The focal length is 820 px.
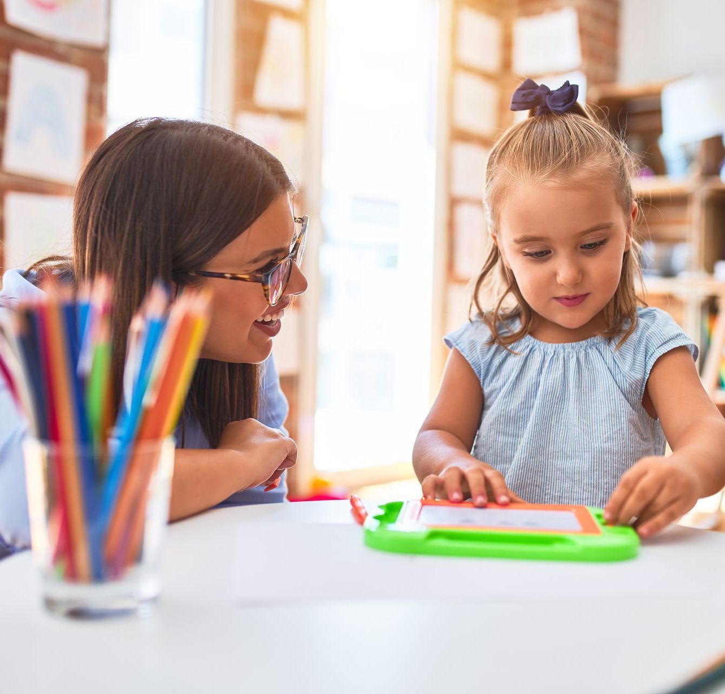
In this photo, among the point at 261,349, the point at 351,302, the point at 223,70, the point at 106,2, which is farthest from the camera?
the point at 351,302

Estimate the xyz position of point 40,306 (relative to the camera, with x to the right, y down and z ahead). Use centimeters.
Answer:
(-16, -2, 41)

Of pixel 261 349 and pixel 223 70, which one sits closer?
pixel 261 349

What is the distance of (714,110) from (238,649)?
150 inches

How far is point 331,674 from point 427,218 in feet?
11.7

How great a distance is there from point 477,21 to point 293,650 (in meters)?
3.96

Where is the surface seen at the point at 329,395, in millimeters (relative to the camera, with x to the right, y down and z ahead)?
(-140, 207, 3467)

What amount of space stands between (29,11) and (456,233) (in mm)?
2214

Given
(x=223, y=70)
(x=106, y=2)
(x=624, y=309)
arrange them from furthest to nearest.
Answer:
(x=223, y=70) → (x=106, y=2) → (x=624, y=309)

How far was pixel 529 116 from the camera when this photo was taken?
127 cm

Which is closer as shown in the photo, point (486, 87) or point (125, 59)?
point (125, 59)

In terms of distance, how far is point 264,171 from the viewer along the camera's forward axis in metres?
1.00

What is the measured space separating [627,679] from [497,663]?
0.22ft

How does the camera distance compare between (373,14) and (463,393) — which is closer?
(463,393)

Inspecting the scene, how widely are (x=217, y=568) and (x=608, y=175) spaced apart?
81 cm

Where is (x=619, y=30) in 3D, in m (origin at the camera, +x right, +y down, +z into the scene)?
(1.30, -1.60, 4.12)

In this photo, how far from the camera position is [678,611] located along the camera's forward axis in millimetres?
519

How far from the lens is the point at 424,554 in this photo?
24.7 inches

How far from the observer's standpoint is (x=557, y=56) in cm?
395

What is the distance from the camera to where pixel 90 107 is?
240cm

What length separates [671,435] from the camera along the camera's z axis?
103 centimetres

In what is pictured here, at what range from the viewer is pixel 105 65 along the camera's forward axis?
8.00 feet

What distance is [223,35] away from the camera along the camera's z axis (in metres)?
2.91
